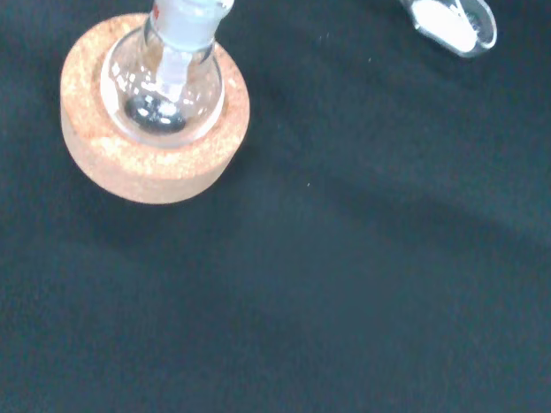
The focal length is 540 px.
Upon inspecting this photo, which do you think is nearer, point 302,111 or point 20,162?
point 20,162

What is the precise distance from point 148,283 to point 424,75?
0.682 ft

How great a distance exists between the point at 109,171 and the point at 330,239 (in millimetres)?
112

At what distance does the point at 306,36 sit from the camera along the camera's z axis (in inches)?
12.07

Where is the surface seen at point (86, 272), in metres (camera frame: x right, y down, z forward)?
(-0.078, 0.027, 0.225)

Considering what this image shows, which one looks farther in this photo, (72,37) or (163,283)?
(72,37)

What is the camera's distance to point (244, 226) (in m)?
0.257

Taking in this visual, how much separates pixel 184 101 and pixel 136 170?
0.033m

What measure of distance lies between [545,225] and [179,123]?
0.756ft

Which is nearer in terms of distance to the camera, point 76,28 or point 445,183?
point 76,28

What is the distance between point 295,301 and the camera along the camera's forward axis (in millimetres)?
253

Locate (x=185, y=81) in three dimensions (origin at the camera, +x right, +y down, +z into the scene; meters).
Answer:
(-0.034, -0.048, 0.208)

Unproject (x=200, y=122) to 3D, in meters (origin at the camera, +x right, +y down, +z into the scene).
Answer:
(-0.031, -0.035, 0.225)

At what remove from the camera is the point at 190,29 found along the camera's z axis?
0.588 feet

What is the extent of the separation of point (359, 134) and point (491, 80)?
11.3 centimetres

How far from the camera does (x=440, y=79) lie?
1.094 feet

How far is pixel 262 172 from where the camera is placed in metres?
0.269

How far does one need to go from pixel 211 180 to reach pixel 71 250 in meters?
0.066

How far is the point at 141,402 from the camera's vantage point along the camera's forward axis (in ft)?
0.710

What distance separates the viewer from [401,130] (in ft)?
1.015

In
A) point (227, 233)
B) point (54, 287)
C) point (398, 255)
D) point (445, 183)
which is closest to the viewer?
point (54, 287)

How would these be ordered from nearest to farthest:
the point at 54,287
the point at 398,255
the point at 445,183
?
1. the point at 54,287
2. the point at 398,255
3. the point at 445,183

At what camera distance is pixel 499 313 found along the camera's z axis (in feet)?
0.958
